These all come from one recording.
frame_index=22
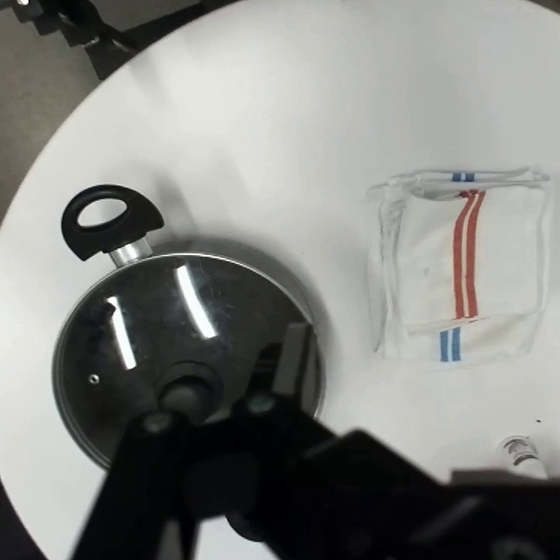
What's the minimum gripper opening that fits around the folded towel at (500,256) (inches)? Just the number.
7.6
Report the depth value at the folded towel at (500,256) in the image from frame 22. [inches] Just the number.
23.4
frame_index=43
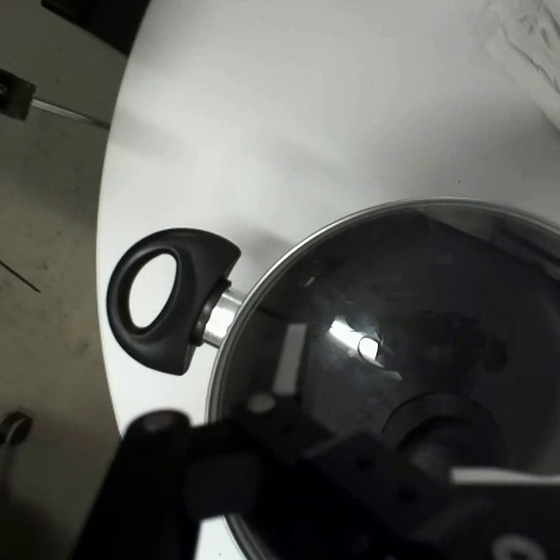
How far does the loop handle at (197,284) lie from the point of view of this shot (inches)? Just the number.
12.0
